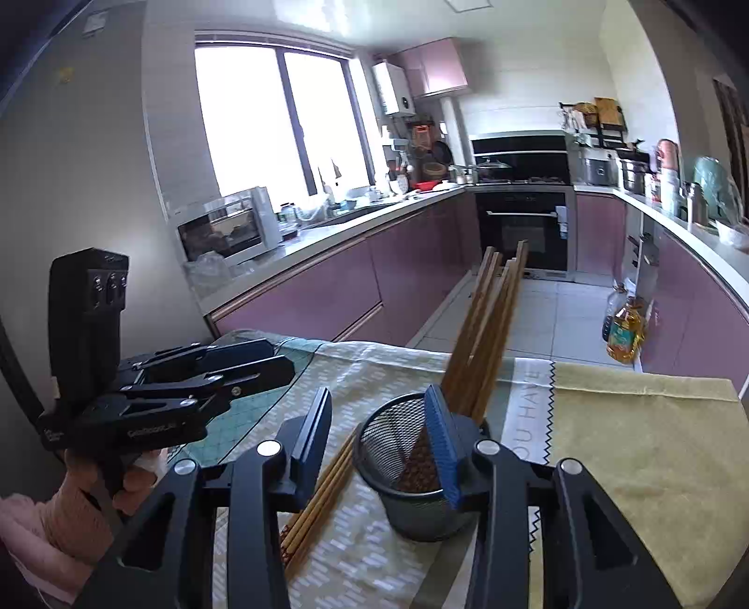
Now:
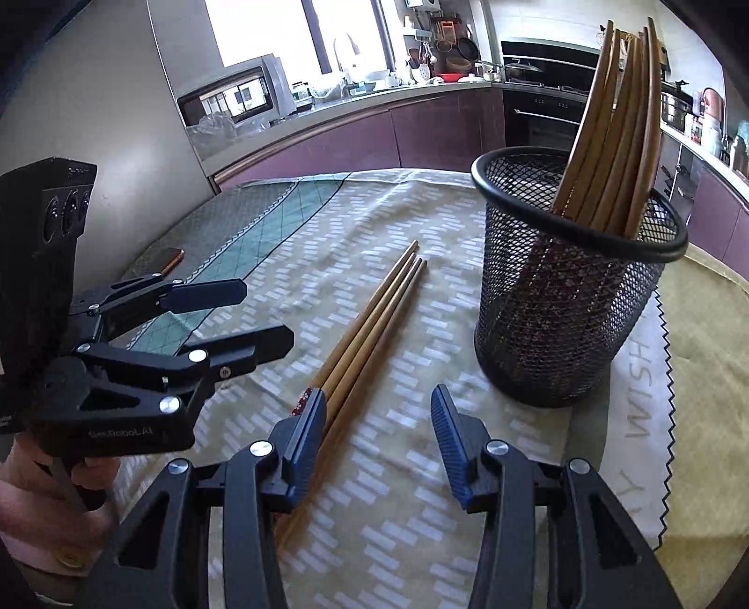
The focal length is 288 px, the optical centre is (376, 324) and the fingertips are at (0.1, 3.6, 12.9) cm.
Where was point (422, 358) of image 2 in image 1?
[352, 511]
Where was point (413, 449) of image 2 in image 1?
[343, 561]
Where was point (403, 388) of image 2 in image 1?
[340, 527]
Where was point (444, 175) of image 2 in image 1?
[389, 354]
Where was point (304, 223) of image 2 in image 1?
[284, 393]
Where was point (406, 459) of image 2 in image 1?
[338, 565]
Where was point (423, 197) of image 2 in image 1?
[370, 378]
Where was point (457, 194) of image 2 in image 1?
[396, 373]
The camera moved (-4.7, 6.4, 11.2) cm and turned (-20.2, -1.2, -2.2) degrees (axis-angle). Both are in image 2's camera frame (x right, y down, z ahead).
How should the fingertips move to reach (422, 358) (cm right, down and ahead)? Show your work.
In image 1: (352, 511)
Lens distortion: too large to triangulate
Estimated depth ≈ 15.7 cm
Right of the camera = (x - centre x) * depth / focal length = (422 - 376) * 15.7 / 288 = 2.5 cm
Down from the camera = (y - centre y) * depth / focal length = (358 - 324) * 15.7 / 288 = 1.9 cm
From the fingertips = (right, down, depth) - fingertips = (2.5, 1.9, 15.7) - (0.1, 3.6, 12.9) = (2.4, -1.7, 2.8) cm
If I closed now, would that point be between the fingertips? no
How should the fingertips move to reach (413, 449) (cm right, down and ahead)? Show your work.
In image 1: (343, 561)
Lens distortion: too large to triangulate
Estimated depth ≈ 12.4 cm
Right of the camera ≈ 1.7 cm
Down from the camera ≈ 5.8 cm
From the fingertips = (right, down, depth) - fingertips = (1.7, 5.8, 12.4) - (0.1, 3.6, 12.9) = (1.6, 2.2, -0.5) cm
If I closed now, would that point be between the fingertips? no
